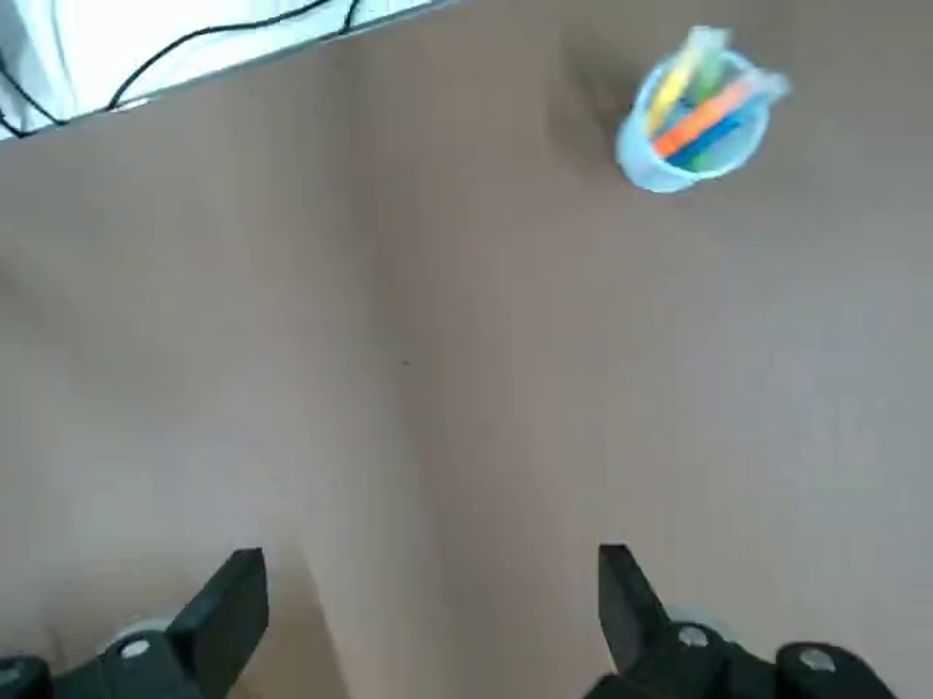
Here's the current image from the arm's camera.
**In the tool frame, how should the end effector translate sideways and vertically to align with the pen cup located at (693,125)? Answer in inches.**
6.9 in right, 7.5 in up

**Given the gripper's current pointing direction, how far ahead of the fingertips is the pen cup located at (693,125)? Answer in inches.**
11.2 in

